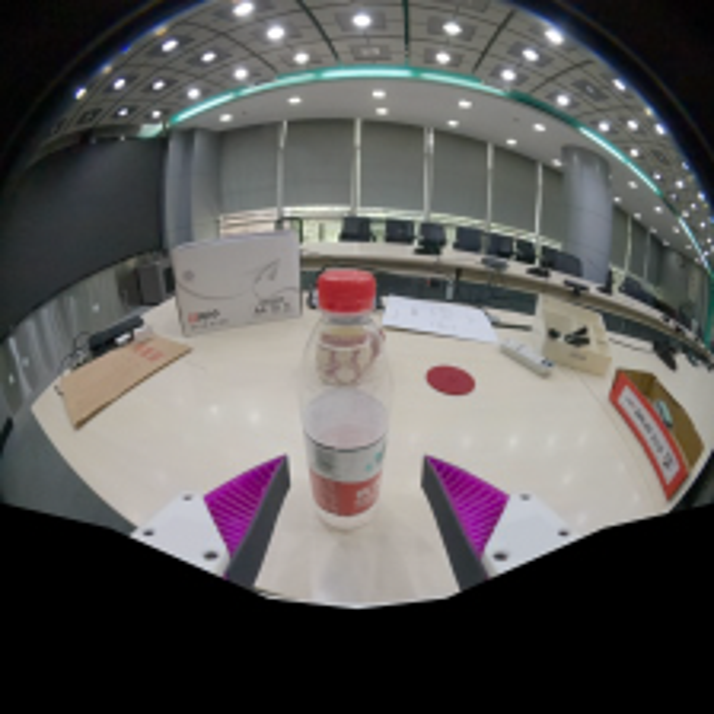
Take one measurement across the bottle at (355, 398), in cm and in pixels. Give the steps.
Real size: about 5.5 cm
Opposite edges: (301, 398), (390, 398)
Size in pixels = 390 - 301 = 89 px
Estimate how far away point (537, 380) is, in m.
0.472
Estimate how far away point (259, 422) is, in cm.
35.8
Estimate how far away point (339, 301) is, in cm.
14.4
